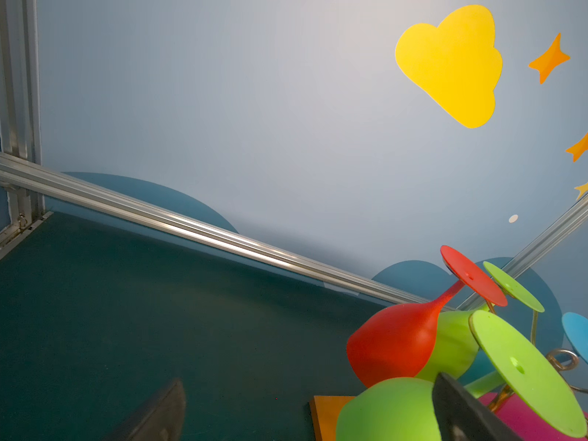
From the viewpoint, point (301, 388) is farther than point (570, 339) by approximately 190 mm.
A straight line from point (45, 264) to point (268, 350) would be 376 mm long.
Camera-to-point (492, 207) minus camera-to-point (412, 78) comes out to 174 mm.
